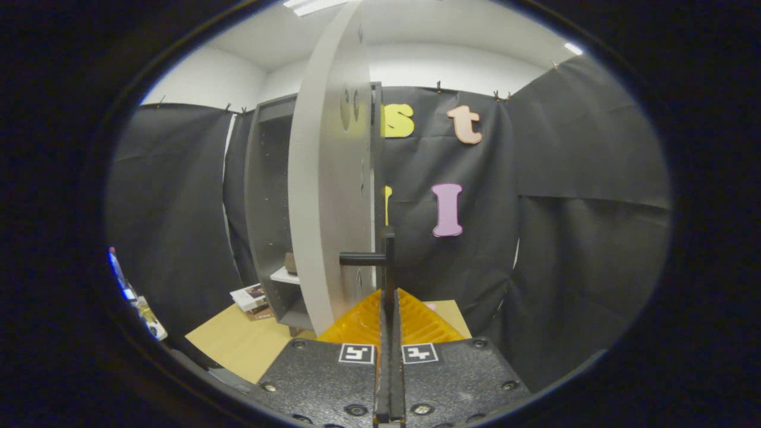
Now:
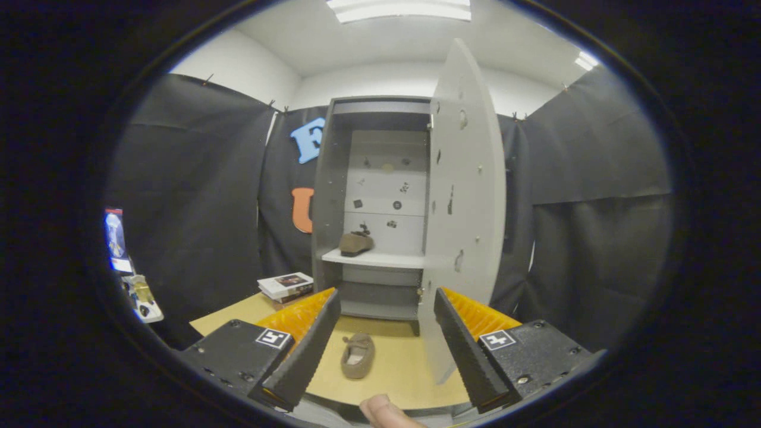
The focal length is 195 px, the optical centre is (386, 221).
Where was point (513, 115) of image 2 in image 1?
[495, 94]
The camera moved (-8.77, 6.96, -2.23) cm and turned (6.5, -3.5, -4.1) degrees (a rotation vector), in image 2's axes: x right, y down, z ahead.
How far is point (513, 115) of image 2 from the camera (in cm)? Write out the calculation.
Match in image 1: (495, 94)
Lens distortion: too large to triangulate
Depth ~ 93.3 cm
